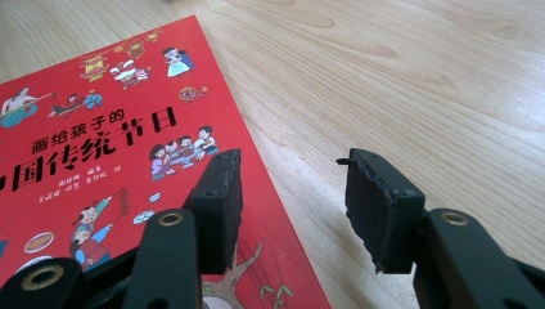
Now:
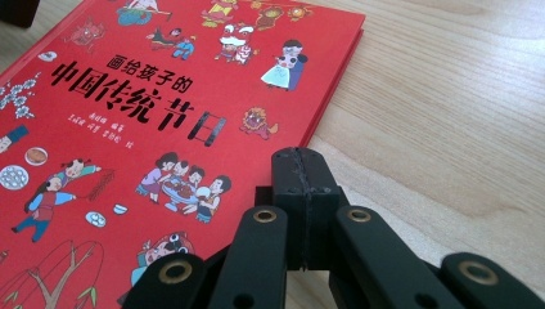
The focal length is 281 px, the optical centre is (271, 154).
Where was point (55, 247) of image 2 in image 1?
out of view
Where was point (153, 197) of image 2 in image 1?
moved
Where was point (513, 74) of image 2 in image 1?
out of view
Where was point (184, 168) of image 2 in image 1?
moved
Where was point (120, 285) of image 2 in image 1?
out of view
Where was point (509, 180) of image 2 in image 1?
out of view
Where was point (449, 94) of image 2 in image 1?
[499, 227]
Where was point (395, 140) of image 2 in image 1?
hidden
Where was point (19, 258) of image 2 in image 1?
out of view
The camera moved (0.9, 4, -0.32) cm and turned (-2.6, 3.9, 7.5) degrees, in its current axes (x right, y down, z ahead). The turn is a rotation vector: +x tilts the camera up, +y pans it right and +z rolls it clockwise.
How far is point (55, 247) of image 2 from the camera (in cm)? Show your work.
Same point in image 1: out of view, so can't triangulate
Depth by eye ≈ 10.5 cm
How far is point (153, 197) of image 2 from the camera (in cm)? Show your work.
Same point in image 1: it moved, so can't triangulate
Depth by eye ≈ 11.0 cm
